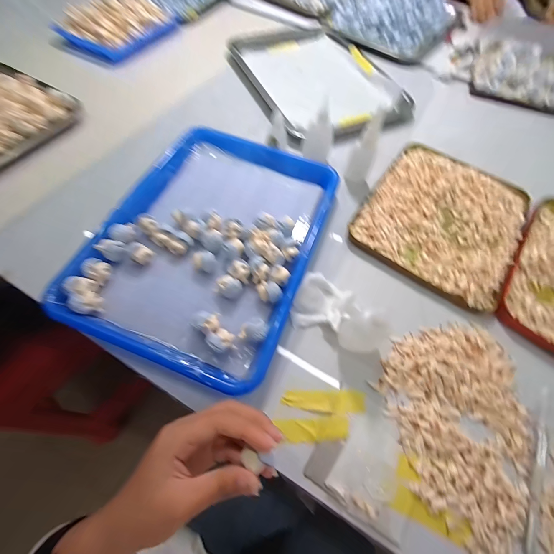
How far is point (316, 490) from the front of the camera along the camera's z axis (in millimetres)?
232

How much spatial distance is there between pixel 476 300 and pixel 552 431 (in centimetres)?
14.0

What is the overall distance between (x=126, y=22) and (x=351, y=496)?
2.790ft

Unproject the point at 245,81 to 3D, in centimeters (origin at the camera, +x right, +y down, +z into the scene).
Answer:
(-6.2, -37.7, 50.3)

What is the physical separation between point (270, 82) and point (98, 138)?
1.057 ft

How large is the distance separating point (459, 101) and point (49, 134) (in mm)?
766

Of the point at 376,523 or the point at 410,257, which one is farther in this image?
the point at 410,257

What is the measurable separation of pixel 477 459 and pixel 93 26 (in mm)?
901

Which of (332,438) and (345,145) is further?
(345,145)

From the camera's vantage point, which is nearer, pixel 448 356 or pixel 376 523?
pixel 376 523

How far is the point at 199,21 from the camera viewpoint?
1.976ft

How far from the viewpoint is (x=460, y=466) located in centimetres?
23.9

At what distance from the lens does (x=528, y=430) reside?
0.255 metres

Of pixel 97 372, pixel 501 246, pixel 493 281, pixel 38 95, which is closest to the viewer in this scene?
pixel 493 281

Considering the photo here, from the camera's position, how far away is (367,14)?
1.942ft

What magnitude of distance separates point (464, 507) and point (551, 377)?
0.171m

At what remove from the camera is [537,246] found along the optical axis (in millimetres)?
349

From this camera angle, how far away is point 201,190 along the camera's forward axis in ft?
1.187

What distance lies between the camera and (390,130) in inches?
18.80

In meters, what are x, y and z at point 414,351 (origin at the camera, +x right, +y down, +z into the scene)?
(0.149, 0.081, 0.283)

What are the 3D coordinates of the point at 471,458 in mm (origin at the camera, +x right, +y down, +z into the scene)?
(179, 167, 241)

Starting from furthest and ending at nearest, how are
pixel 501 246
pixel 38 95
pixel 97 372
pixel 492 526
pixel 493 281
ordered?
pixel 97 372, pixel 38 95, pixel 501 246, pixel 493 281, pixel 492 526

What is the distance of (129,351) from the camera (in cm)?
27.1
